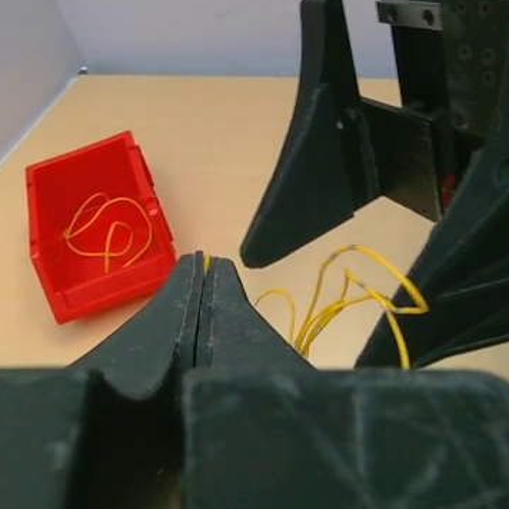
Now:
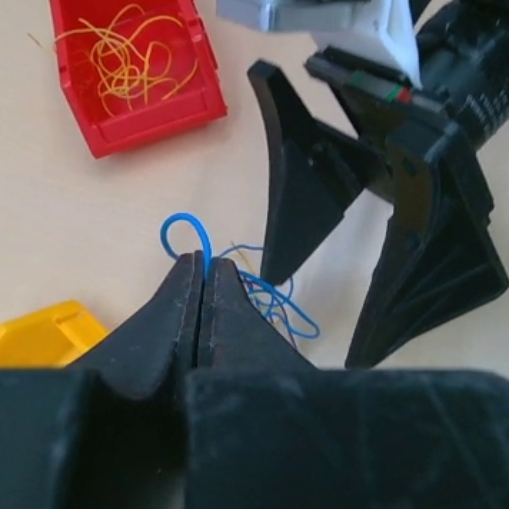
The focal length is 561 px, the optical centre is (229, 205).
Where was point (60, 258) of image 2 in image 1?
hidden
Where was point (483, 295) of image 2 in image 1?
moved
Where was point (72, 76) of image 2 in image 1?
[41, 250]
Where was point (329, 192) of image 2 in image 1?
moved
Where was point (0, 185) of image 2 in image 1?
out of view
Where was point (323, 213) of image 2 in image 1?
moved
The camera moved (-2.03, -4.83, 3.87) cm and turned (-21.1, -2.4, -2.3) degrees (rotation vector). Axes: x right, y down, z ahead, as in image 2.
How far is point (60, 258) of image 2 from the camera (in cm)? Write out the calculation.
Same point in image 1: hidden, so can't triangulate
Depth ≈ 46.9 cm
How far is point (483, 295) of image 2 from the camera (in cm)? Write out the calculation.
Same point in image 1: it moved, so can't triangulate
Depth ≈ 23.9 cm
